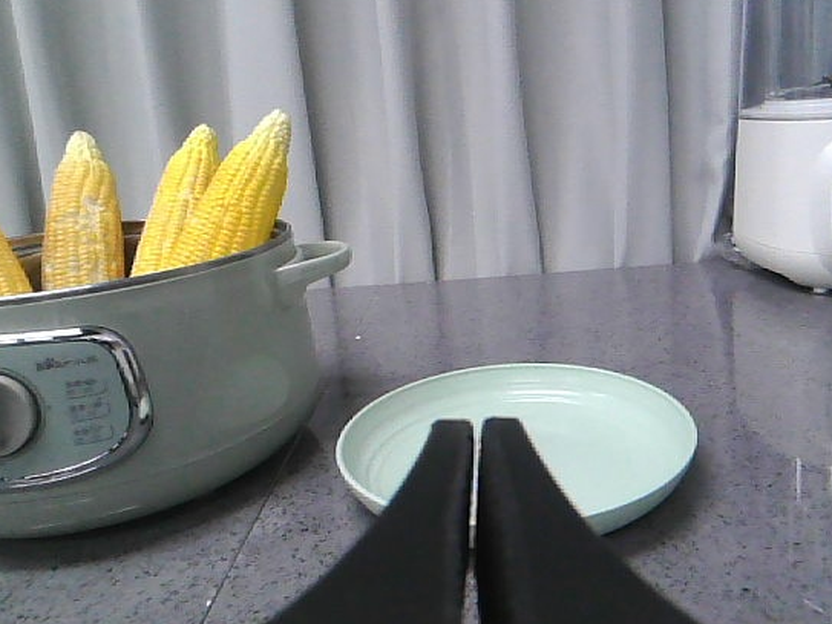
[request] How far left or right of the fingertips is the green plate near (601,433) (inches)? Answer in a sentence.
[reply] For the fingers to line up with the green plate near (601,433), the hand should shift 3.0 inches to the right.
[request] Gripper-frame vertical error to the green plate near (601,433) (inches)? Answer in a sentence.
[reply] The TCP, moving up or down in the gripper frame to center on the green plate near (601,433), needs to go 7.0 inches down.
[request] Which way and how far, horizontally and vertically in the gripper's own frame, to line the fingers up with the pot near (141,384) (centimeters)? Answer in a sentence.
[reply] The sideways and vertical offset from the gripper's axis to the pot near (141,384) is 16.3 centimeters to the left and 10.9 centimeters down.
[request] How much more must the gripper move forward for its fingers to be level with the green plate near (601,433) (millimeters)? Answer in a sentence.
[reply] Projected onto the approach axis, the distance from the fingertips to the green plate near (601,433) comes to 291 millimeters.
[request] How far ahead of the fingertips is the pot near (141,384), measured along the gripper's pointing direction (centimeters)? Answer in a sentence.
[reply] Along the tool axis, the pot near (141,384) sits beyond the tool tip by 23.2 centimeters.
